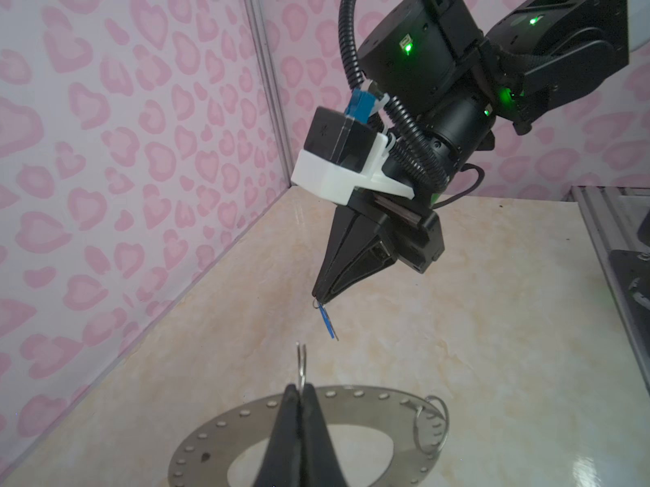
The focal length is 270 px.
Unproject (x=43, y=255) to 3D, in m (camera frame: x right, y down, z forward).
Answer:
(-0.428, 0.016, 0.371)

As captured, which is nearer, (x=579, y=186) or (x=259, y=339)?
(x=259, y=339)

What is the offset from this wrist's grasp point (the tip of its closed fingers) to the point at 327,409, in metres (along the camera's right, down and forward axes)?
(0.011, 0.008, 0.011)

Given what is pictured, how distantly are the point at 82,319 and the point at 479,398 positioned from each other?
61.0 centimetres

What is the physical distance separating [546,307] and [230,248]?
63.6 centimetres

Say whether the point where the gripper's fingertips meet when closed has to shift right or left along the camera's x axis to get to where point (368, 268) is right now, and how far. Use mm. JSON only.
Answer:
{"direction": "right", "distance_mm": 48}

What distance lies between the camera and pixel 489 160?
0.704 m

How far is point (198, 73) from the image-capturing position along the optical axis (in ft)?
1.898

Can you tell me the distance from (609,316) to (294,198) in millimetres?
680

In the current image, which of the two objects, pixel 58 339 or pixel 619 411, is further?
pixel 58 339

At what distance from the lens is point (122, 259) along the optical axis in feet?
1.560

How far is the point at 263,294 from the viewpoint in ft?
1.771

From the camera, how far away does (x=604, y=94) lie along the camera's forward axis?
22.53 inches

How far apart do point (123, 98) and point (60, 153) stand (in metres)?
0.142

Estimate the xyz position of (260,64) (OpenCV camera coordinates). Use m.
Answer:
(-0.181, -0.464, 0.739)

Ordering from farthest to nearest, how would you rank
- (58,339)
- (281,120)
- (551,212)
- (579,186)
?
(281,120) → (579,186) → (551,212) → (58,339)

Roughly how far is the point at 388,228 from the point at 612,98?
2.131 feet

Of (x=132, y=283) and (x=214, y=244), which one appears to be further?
(x=214, y=244)

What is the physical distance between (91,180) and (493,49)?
1.818 ft

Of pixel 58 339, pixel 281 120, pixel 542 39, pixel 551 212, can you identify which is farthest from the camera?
pixel 281 120

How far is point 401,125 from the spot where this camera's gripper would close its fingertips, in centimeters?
15.5

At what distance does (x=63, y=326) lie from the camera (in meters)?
0.402

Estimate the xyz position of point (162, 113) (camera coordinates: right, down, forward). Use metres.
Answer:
(-0.327, -0.244, 0.514)

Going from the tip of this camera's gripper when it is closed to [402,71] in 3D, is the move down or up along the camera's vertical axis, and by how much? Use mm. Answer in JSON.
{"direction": "up", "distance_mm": 168}

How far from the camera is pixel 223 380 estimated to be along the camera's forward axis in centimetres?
40.9

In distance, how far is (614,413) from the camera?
334 mm

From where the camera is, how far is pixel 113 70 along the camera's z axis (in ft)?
1.411
